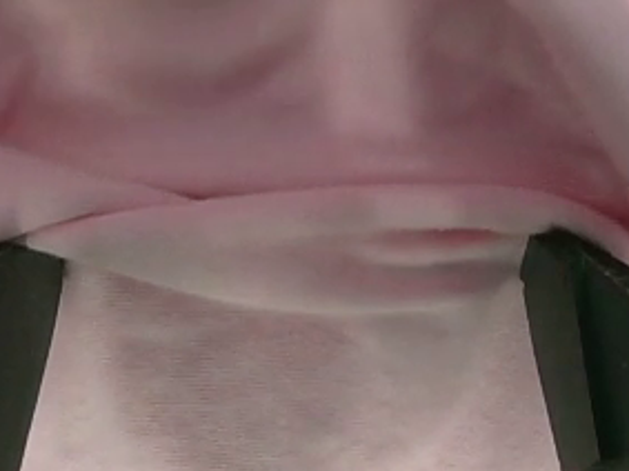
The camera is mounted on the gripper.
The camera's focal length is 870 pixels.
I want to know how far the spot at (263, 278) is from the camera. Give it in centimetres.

~13.9 centimetres

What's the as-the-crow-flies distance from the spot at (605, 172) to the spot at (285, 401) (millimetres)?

~66 millimetres

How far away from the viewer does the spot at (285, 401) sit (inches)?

~6.1 inches

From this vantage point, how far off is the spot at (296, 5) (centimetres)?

~12.6 centimetres

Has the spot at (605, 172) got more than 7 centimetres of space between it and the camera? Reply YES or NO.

YES

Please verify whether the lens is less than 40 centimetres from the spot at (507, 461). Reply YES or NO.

YES

